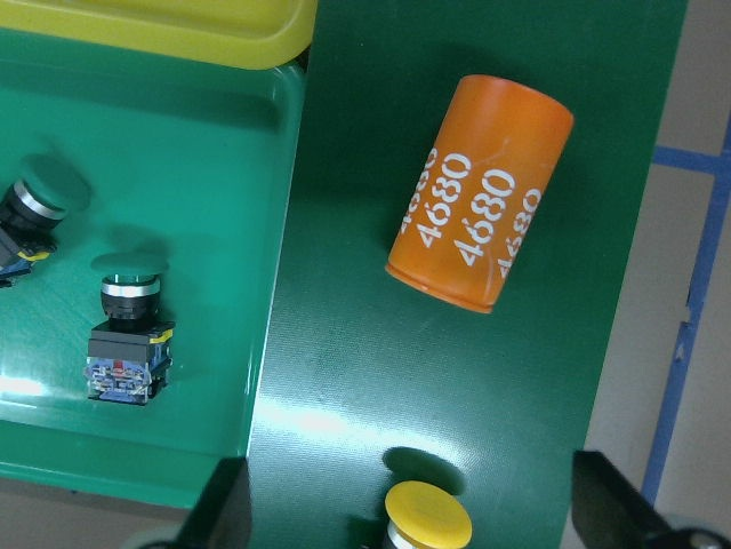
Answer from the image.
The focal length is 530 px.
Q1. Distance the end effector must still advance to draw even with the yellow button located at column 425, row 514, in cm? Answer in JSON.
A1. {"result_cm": 6.1}

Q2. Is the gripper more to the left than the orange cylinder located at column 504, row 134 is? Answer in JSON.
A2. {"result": true}

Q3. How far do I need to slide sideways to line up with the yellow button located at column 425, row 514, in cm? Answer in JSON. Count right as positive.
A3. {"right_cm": 1.3}

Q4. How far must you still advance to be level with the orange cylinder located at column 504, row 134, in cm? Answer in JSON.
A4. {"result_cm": 2.8}

